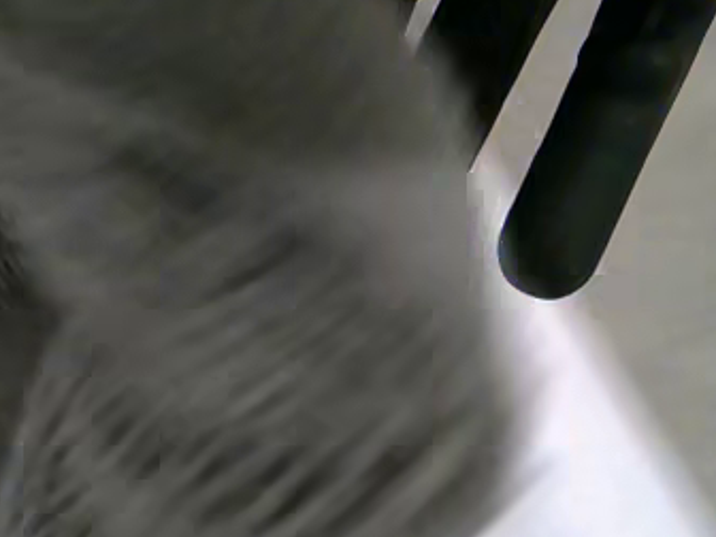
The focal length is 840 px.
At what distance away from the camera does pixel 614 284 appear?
25.46 inches

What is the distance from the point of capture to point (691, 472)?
2.102 ft

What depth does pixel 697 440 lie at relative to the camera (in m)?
0.635

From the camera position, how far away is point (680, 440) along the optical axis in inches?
25.25

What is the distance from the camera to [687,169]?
60.0 centimetres

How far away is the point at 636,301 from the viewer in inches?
25.18

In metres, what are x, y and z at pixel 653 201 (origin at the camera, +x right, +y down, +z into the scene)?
(0.209, -0.048, 0.618)

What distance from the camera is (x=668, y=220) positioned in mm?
614

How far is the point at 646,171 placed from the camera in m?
0.618

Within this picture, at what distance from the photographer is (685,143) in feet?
1.958
